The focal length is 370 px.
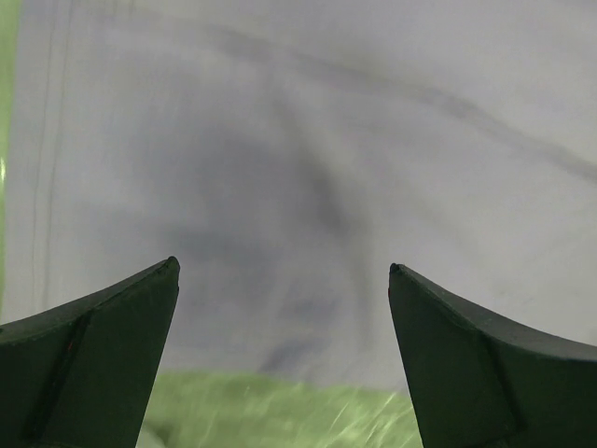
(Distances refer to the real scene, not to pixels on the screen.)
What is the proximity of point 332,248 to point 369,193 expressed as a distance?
0.044 metres

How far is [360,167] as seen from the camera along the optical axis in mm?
234

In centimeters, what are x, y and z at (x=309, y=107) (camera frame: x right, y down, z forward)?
(0.7, -6.9, 21.3)

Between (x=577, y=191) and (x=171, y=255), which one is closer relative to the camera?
(x=171, y=255)

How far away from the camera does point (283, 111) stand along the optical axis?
209 millimetres

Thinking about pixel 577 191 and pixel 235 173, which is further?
pixel 577 191

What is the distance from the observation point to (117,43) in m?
0.176

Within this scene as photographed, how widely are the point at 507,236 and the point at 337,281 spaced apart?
148 millimetres

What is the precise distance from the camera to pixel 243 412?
267 mm

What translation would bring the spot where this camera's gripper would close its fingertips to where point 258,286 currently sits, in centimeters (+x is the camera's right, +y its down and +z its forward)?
(-1.9, 2.1, 8.9)

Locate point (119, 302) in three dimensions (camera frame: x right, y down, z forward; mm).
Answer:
(-49, 21, 101)

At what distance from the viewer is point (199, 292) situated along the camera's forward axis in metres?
0.228

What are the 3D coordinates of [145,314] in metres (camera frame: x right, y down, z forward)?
(-0.049, 0.028, 0.117)

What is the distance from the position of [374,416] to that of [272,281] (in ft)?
0.543

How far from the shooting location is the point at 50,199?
0.618ft

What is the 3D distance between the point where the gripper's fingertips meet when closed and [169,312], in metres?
0.047

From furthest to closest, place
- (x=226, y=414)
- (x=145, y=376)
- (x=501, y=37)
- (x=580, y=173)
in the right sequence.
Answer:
(x=580, y=173) > (x=226, y=414) > (x=501, y=37) > (x=145, y=376)

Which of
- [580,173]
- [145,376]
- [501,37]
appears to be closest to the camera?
[145,376]

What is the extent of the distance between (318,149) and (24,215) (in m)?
0.163

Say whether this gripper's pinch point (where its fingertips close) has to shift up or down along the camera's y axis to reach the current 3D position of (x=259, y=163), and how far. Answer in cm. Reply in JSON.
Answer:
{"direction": "up", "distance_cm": 5.4}

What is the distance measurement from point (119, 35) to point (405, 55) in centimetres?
15.8

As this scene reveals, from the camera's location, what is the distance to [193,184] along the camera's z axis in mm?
207

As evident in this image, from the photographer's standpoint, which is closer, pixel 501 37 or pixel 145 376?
pixel 145 376

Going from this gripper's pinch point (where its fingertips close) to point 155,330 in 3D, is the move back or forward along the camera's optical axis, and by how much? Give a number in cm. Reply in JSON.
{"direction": "back", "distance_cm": 2.3}

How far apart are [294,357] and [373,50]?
0.689ft

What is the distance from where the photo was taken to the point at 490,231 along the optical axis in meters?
0.283

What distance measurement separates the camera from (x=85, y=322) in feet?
0.280
